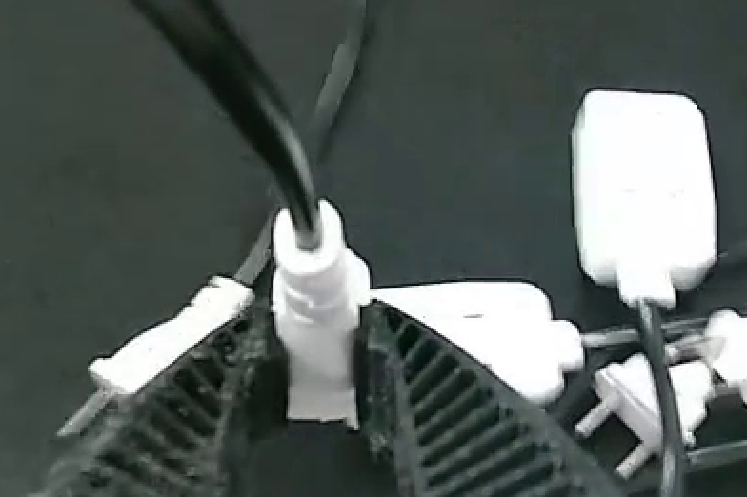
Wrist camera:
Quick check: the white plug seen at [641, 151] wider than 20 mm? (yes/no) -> yes
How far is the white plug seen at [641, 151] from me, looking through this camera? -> 215 mm, roughly.
